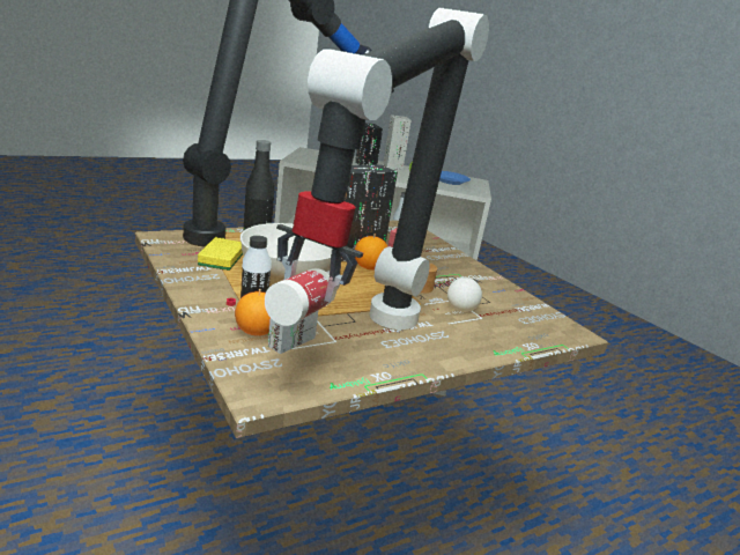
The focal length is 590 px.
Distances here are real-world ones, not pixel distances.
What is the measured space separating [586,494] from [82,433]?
1.75 meters

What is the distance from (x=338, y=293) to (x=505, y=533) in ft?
3.80

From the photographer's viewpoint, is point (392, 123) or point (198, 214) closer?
point (198, 214)

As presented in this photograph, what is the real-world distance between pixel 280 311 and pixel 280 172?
5.218ft

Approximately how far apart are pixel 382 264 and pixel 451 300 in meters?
0.19

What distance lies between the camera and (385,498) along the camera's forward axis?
1914mm

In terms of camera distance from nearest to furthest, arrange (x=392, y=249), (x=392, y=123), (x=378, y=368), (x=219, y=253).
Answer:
(x=378, y=368)
(x=392, y=249)
(x=219, y=253)
(x=392, y=123)

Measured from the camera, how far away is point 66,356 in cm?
236.9

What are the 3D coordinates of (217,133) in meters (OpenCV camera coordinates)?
(-0.306, -0.290, 1.189)

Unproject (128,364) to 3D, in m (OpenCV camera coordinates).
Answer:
(-0.971, 0.352, 2.380)

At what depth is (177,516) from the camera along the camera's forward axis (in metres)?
1.73

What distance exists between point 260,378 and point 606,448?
6.279ft

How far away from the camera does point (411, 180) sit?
978 mm

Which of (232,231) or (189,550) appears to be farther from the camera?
(189,550)

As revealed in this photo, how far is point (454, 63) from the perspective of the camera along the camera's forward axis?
2.998 feet

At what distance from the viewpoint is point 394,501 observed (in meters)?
1.91

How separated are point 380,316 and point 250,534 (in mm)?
1024

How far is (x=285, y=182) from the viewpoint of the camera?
7.506 ft

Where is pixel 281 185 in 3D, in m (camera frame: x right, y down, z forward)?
(-0.338, -0.351, 2.255)

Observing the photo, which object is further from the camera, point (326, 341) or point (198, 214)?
point (198, 214)

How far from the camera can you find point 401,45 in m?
0.76

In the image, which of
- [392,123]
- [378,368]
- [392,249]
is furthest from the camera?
[392,123]

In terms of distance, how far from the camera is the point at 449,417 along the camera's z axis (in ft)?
7.76
